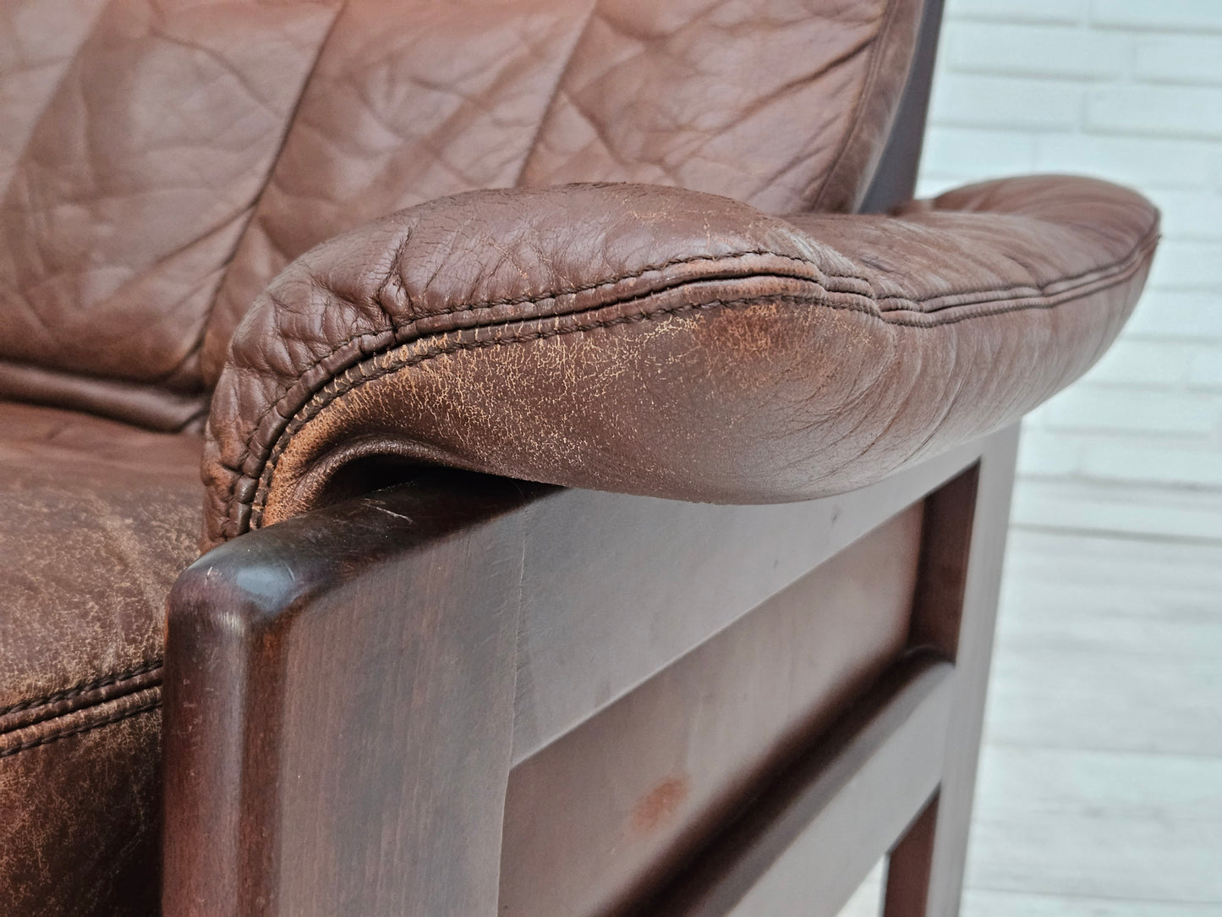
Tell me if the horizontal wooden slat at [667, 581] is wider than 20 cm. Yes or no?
no

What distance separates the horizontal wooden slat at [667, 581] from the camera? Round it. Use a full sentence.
Along the camera's viewing axis, the horizontal wooden slat at [667, 581] is 83 cm out.

